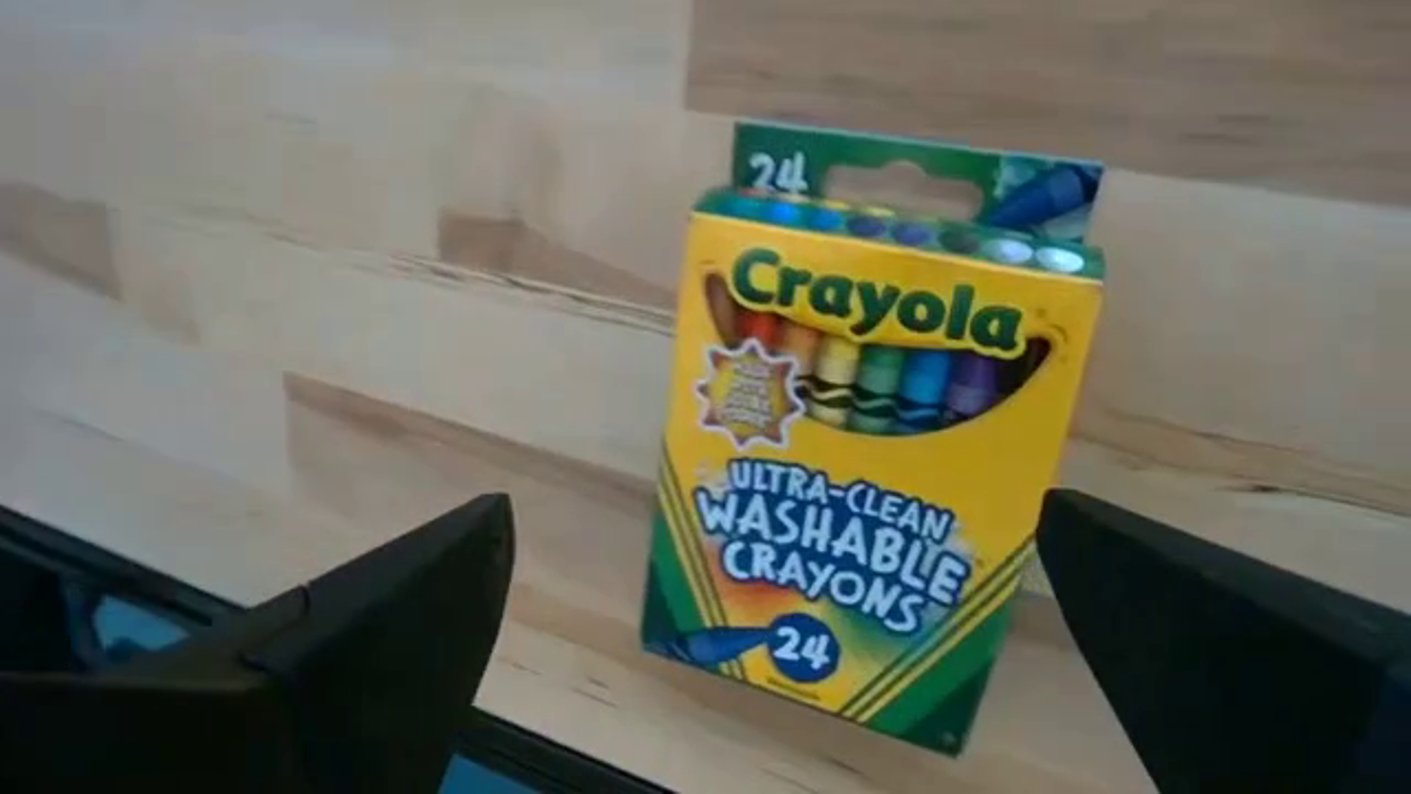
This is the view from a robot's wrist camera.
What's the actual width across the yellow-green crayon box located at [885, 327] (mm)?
Close to 71 mm.

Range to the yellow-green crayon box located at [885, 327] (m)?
I'd say 0.127 m.

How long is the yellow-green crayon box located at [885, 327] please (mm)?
I'd put the yellow-green crayon box located at [885, 327] at 119 mm.

